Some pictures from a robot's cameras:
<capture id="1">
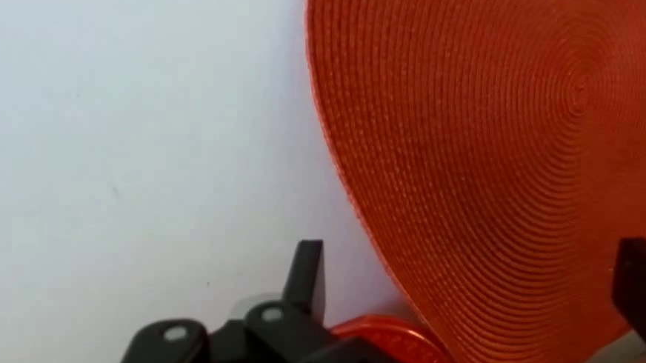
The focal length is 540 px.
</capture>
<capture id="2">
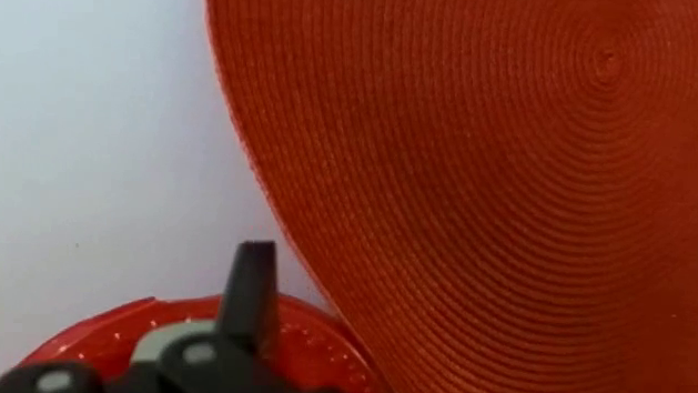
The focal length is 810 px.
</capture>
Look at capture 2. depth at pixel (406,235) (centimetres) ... 32
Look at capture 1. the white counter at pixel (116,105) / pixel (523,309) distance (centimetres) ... 25
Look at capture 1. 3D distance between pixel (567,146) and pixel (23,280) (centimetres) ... 28
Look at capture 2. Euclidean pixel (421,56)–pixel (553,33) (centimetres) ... 7
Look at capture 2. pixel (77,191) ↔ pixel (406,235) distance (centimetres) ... 12
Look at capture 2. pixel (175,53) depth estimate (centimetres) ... 27
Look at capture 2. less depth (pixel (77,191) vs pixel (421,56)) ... pixel (77,191)
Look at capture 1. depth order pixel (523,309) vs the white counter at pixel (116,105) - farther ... pixel (523,309)
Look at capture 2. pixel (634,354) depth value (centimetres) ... 39
